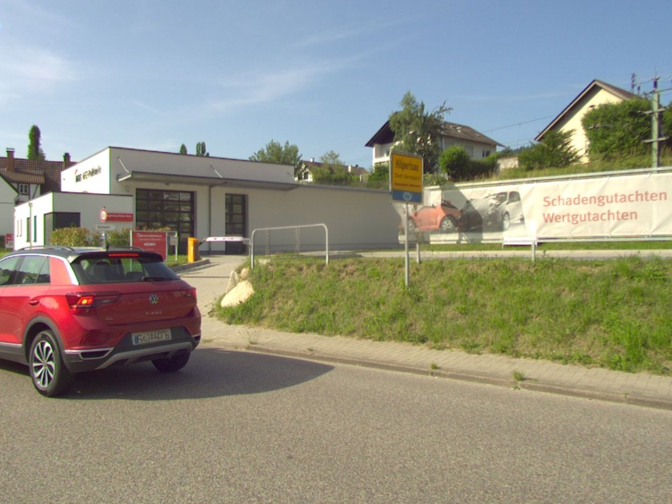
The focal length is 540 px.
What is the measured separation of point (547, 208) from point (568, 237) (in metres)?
0.53

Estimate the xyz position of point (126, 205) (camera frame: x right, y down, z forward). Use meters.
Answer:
(-11.36, -2.47, 28.37)

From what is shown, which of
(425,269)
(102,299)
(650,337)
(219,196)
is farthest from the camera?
(219,196)

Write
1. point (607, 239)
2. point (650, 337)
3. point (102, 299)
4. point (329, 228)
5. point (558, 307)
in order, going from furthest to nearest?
point (329, 228) → point (607, 239) → point (558, 307) → point (650, 337) → point (102, 299)

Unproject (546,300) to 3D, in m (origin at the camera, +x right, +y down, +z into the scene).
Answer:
(2.92, 0.66, 7.85)

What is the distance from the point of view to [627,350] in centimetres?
677

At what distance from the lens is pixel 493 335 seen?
25.5 ft

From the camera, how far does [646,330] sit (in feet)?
22.5

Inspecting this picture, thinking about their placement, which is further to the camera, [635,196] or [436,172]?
[436,172]

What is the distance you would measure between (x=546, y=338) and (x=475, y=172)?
5449cm

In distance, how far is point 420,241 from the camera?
9.85 meters

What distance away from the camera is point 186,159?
33305 millimetres

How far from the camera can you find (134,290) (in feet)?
16.1

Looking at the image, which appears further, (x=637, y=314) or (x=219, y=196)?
(x=219, y=196)

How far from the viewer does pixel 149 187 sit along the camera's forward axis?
31.9 m

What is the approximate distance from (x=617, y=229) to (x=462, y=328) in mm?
2634

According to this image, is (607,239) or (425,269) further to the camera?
(425,269)

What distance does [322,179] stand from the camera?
68310 millimetres

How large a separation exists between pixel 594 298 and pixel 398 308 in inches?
110

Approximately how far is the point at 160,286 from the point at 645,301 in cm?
603

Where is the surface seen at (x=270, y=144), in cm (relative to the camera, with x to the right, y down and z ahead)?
(-931, -1481, 7599)

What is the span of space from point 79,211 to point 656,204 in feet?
85.1

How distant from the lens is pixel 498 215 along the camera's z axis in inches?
359
